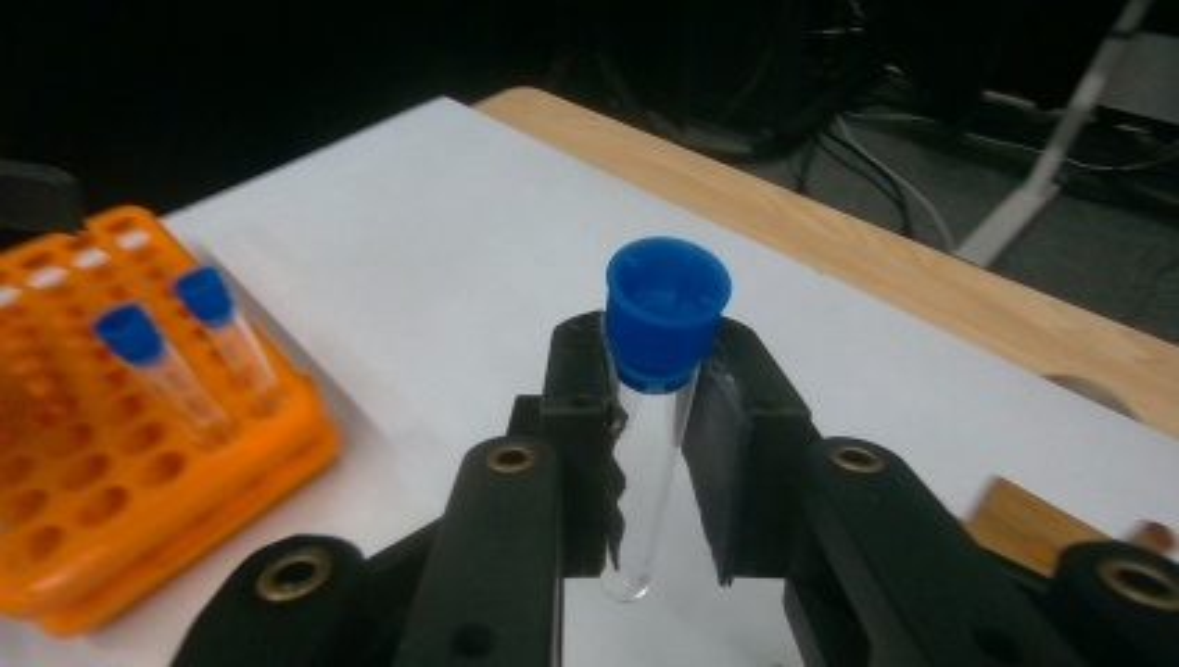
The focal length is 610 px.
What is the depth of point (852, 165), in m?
1.658
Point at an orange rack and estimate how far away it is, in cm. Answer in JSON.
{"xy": [123, 493], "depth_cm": 23.7}
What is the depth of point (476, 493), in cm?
6.2
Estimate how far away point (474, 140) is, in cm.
52.2
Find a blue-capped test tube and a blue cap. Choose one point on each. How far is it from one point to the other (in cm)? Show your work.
Blue-capped test tube: pixel (201, 290), depth ≈ 21.5 cm
Blue cap: pixel (668, 284), depth ≈ 7.4 cm
Difference in the image plane ≈ 14.8 cm
Depth difference = 21.5 − 7.4 = 14.1 cm
Straight-line distance = √(difference in the image plane² + depth difference²) = √(14.8² + 14.1²) = 20.4 cm
